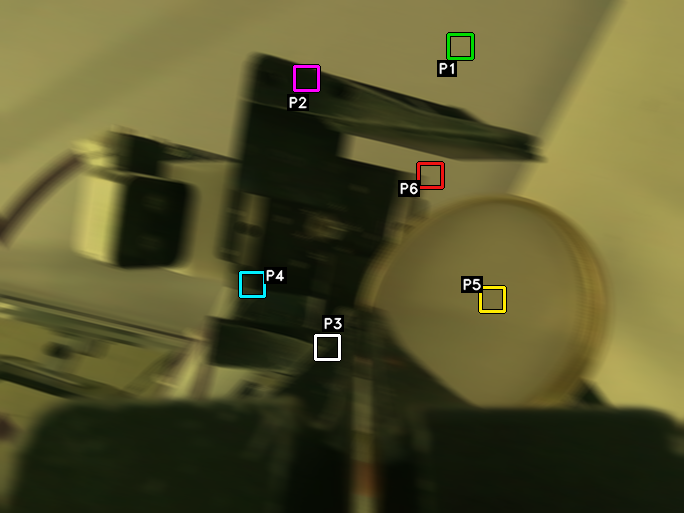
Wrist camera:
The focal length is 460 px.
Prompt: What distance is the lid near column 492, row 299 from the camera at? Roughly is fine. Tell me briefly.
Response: Approximately 158 mm.

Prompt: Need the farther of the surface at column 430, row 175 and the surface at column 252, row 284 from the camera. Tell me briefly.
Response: The surface at column 430, row 175, by depth.

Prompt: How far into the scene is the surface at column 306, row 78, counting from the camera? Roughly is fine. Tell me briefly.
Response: The depth is 192 mm.

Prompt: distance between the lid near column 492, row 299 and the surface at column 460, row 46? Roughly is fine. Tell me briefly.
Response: Around 537 mm, point to point.

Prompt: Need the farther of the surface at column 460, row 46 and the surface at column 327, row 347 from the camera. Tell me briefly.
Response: The surface at column 460, row 46 is farther.

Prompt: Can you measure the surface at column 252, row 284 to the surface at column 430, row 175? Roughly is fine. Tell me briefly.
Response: Looks like 484 mm.

